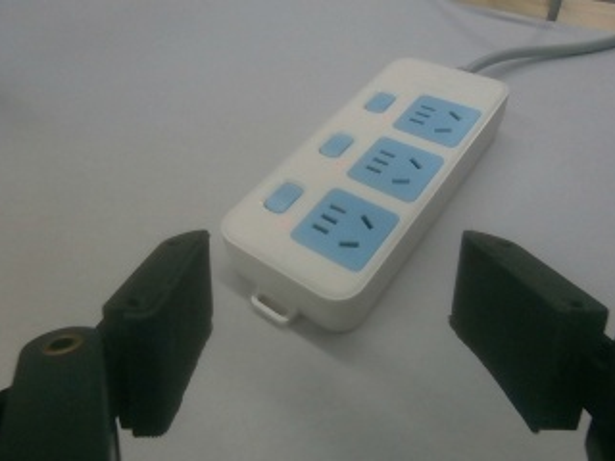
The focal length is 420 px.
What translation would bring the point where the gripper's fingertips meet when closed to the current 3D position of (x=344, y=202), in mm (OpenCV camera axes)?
(10, -21, 68)

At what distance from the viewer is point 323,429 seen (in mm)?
152

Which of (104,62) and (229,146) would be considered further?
(104,62)

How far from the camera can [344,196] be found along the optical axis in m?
0.183

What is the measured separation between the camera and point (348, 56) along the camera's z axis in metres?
0.314

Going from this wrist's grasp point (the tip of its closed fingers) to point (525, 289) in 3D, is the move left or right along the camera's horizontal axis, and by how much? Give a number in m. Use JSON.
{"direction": "right", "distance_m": 0.033}

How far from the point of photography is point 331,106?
0.277 meters

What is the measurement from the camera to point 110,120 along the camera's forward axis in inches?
11.29

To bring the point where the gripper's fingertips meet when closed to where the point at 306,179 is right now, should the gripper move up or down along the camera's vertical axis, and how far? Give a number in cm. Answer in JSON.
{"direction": "up", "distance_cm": 3.2}

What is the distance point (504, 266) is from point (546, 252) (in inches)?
5.19

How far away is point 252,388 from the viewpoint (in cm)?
16.3

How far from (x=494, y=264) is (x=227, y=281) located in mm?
136

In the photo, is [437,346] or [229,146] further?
[229,146]

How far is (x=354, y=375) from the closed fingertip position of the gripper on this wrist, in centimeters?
7.1

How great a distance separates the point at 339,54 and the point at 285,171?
0.165m

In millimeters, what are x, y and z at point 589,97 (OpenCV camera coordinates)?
(174, -83, 262)

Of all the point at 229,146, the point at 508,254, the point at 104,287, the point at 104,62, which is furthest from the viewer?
the point at 104,62

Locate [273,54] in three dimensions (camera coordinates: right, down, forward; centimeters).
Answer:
(-2.6, -13.8, 32.6)

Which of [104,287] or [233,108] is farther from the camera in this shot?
[233,108]

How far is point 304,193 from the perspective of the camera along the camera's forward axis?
18.7 cm

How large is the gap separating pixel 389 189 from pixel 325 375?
8.3 centimetres

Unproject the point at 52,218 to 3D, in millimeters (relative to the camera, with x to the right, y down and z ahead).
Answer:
(-144, -7, 231)

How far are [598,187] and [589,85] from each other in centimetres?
9.4

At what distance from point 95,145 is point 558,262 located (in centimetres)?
27.4

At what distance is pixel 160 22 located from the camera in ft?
1.232

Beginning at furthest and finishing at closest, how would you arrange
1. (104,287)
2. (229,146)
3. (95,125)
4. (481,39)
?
(481,39), (95,125), (229,146), (104,287)

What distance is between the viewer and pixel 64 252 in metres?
0.214
